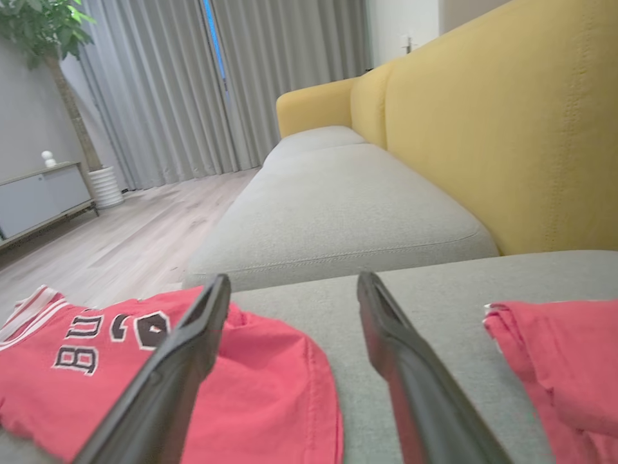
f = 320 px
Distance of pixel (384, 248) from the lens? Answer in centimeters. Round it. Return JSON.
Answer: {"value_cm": 52}
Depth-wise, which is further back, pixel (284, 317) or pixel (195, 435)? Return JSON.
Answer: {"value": "pixel (284, 317)"}
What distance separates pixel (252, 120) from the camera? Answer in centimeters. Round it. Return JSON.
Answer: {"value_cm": 343}
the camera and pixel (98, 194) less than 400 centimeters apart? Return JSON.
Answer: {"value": true}
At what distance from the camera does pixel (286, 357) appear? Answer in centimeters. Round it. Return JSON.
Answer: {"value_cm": 23}
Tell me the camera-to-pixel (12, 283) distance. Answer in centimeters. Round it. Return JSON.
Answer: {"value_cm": 156}
